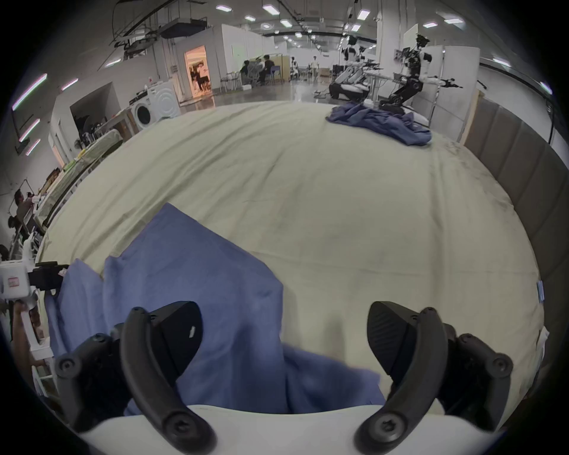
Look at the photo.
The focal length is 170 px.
<question>Taking depth into account, what's the distance between the point at x=426, y=211 and the point at x=422, y=274?</question>
<answer>about 11 cm</answer>
<question>the depth at the shirt @ x=190, y=276?</question>
<answer>about 15 cm</answer>
<question>What's nearer the camera in this picture, the point at x=345, y=101 or the point at x=264, y=285?</question>
<answer>the point at x=264, y=285</answer>
<question>depth from camera for the point at x=280, y=237</question>
<answer>about 18 cm</answer>
<question>How far from the camera would you say the point at x=328, y=184 is?</question>
<answer>about 23 cm</answer>
<question>Can you see whether the point at x=426, y=211 or the point at x=333, y=95 is farther from the camera?</question>
<answer>the point at x=333, y=95</answer>
<question>How far off is the point at x=422, y=274 from whoever took this picture?</question>
<answer>about 14 cm</answer>
